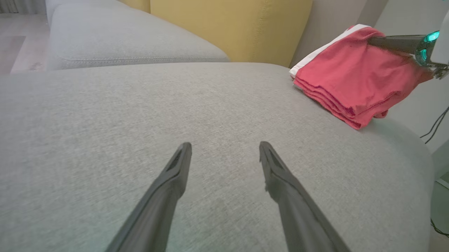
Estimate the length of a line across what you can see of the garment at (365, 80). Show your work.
Real span ~ 15.3 cm
Edges: (332, 40), (388, 109)
Span in the image = sqrt((388 - 332)**2 + (109 - 40)**2) = 89 px
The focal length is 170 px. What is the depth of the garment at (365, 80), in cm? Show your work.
Depth = focal length * real span / span in the image = 170 * 15.3 / 89 = 29.2 cm
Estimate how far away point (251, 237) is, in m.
0.111
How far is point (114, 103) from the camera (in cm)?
17.9
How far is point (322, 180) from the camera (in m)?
0.165
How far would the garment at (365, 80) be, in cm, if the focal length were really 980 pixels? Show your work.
Depth = focal length * real span / span in the image = 980 * 15.3 / 89 = 168.5 cm
